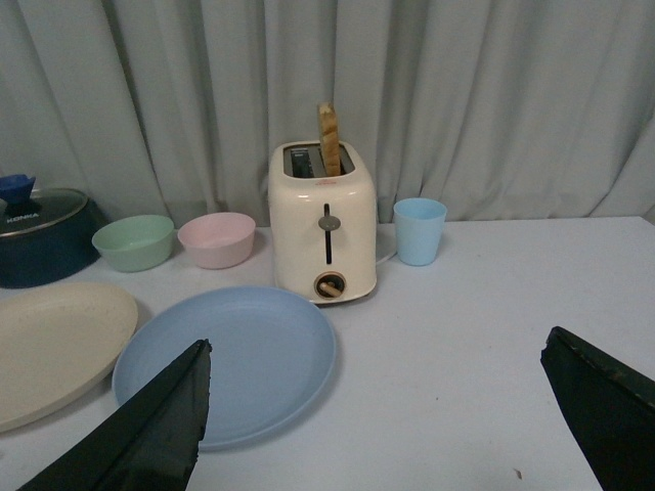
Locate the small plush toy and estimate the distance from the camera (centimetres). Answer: No small plush toy in view, so I can't say.
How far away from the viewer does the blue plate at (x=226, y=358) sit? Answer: I'd say 45.4 cm.
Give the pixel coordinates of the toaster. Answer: (x=322, y=230)
